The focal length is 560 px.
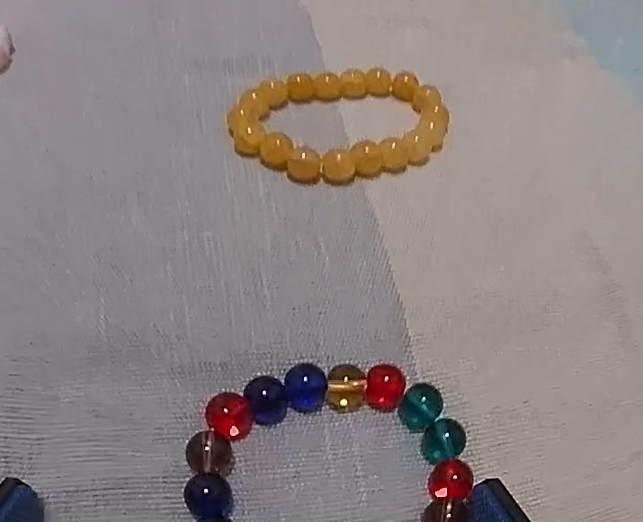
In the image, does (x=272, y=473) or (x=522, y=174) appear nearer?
(x=272, y=473)

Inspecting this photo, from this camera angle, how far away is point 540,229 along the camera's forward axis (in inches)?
6.40

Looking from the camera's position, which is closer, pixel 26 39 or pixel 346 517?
pixel 346 517

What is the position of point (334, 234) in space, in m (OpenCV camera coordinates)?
(0.003, -0.007, 0.151)

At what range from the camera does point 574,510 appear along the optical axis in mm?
110

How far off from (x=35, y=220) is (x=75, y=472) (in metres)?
0.075

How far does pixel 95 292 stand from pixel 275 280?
0.149 ft

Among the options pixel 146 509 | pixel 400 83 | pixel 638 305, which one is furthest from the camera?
pixel 400 83

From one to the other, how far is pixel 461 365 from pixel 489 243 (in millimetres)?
42

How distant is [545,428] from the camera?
123mm

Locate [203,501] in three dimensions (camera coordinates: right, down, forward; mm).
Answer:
(-23, 48, 101)

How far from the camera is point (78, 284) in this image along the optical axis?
0.131m

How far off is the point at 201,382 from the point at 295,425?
0.91 inches

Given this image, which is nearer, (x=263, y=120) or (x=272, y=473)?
(x=272, y=473)

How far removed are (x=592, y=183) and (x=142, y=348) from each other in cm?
15.8

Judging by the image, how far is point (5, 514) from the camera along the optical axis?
0.269 ft

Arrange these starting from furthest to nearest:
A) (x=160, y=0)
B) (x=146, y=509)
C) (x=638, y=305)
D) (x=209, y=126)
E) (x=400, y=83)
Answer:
(x=160, y=0), (x=400, y=83), (x=209, y=126), (x=638, y=305), (x=146, y=509)

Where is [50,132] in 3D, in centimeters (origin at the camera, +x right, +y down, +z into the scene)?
(-8.8, -4.5, 16.5)

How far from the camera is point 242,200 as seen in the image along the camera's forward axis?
0.154m

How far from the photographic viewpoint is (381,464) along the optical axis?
0.373ft

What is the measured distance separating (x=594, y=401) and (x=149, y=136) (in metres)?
0.151

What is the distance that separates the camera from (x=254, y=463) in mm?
110

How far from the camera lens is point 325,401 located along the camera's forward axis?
0.396 feet
